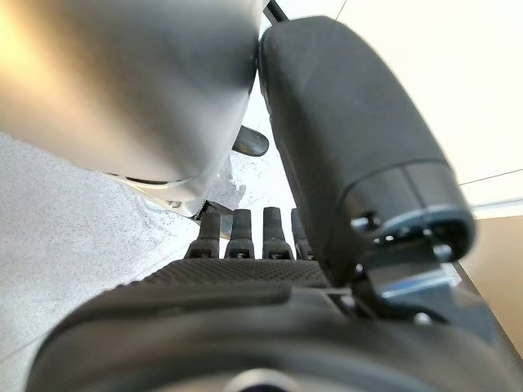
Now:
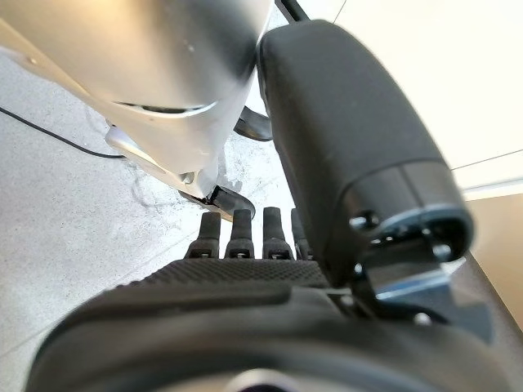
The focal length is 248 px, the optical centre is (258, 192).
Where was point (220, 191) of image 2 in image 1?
[209, 206]
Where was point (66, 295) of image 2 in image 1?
[52, 309]
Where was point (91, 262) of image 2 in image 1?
[79, 276]
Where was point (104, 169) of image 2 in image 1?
[95, 182]
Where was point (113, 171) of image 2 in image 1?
[104, 184]
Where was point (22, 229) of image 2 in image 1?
[12, 242]
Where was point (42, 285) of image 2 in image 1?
[29, 299]
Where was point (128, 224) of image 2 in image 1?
[117, 238]
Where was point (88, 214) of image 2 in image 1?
[77, 227]
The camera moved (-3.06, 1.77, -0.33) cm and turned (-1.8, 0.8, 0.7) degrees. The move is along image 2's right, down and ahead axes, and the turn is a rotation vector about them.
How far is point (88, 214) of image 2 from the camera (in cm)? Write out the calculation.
Match in image 1: (77, 227)
Lens distortion: small
With the camera's turn undone = (77, 227) rotated by (1.8, -0.8, -0.7) degrees = (73, 222)
Parallax in x = 73 - 88 = -15 px
Pixels from centre = 73 - 258 = -185 px
Depth = (focal length * move right - pixels from centre * move ahead) / parallax = (248 * (-3.06) - (-185) * (-0.33)) / (-15) = (-758.88 - 61.05) / (-15) = -819.93 / (-15) = 54.7 cm
